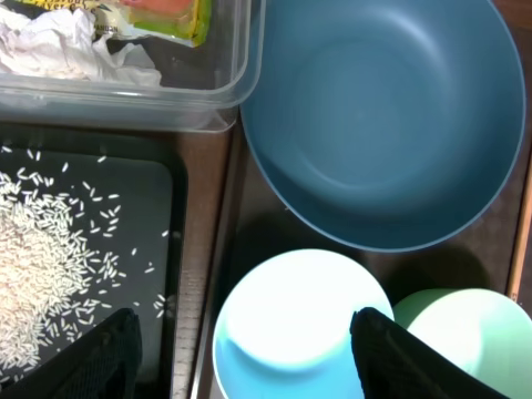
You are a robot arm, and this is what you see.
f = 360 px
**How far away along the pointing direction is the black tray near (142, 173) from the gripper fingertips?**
165mm

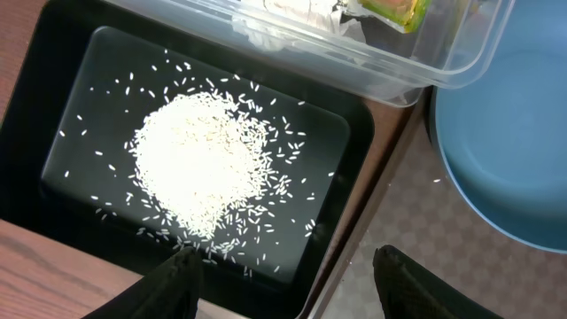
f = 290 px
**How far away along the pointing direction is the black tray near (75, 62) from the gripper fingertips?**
195mm

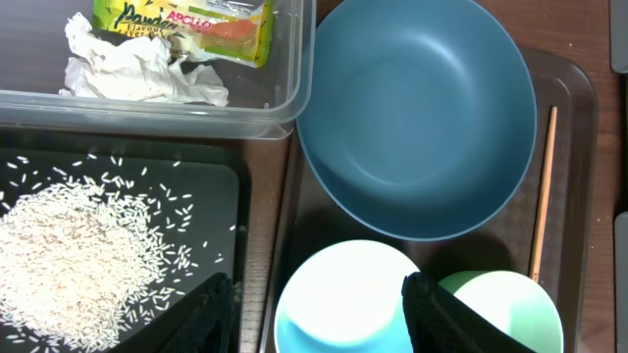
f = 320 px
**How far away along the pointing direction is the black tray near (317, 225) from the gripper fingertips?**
157mm

